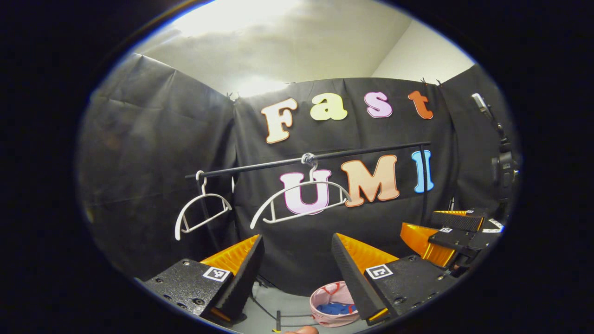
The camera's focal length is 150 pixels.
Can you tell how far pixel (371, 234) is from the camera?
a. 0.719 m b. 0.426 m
a
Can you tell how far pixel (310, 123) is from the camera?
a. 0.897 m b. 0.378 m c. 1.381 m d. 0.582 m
a
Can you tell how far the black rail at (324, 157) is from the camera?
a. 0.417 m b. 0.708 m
a
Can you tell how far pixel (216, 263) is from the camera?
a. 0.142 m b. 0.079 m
b
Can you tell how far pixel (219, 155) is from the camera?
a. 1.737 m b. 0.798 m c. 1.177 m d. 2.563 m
b
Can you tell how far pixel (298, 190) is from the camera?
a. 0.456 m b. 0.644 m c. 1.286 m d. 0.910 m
d
